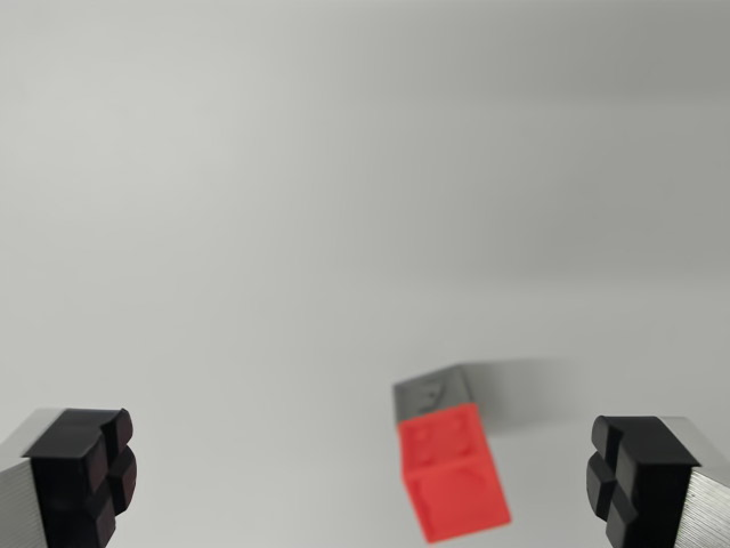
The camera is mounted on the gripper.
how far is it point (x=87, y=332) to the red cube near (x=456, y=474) approximately 28.3 cm
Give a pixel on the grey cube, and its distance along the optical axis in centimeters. (x=434, y=392), 41.9 cm
